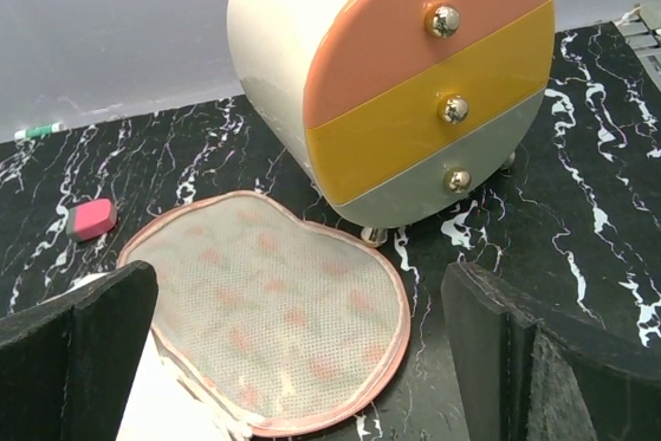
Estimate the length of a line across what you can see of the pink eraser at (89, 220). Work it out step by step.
Physical size: about 5.9 cm
Edge pixels: (66, 227), (116, 212)
Size in pixels = sqrt((116 - 66)^2 + (227 - 212)^2) = 52 px
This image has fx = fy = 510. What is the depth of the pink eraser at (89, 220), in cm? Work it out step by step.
Distance from the camera = focal length * physical size / size in pixels = 510 * 5.9 / 52 = 57.9 cm
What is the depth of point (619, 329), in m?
0.388
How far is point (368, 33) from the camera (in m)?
0.327
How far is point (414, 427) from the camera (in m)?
0.378
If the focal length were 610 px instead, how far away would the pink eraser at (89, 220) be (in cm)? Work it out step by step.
Distance from the camera = focal length * physical size / size in pixels = 610 * 5.9 / 52 = 69.2 cm
